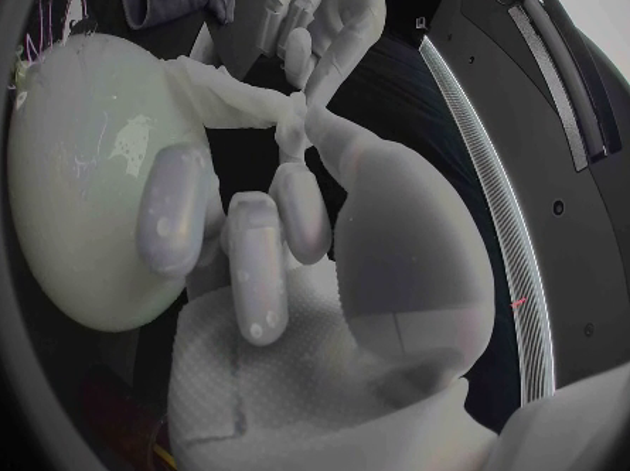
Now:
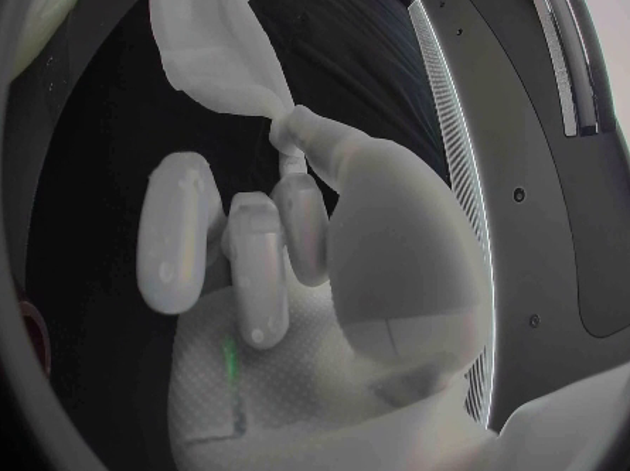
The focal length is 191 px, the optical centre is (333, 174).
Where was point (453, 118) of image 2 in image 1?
[483, 148]
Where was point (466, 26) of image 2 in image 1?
[476, 51]
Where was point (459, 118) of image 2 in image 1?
[488, 147]
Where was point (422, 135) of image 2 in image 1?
[455, 176]
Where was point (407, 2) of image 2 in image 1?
[416, 43]
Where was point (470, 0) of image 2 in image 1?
[474, 23]
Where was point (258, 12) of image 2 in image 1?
hidden
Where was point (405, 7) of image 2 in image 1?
[416, 50]
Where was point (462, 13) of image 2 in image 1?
[469, 39]
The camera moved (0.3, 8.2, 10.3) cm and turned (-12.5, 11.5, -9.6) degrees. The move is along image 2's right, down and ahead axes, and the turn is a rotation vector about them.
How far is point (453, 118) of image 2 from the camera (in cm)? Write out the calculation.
Same point in image 1: (483, 148)
Lens distortion: too large to triangulate
Estimated depth ~ 136.8 cm
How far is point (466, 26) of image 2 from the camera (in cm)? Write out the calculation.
Same point in image 1: (476, 51)
Lens distortion: too large to triangulate
Estimated depth ~ 134.9 cm
